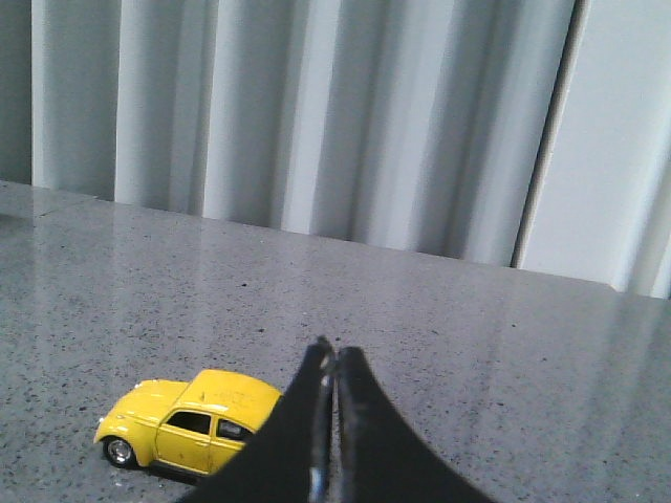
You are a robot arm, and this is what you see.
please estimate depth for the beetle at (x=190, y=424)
0.240 m
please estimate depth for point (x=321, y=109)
0.627 m
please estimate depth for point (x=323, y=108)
0.625 m
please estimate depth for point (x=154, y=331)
0.368 m
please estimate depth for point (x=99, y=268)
0.463 m
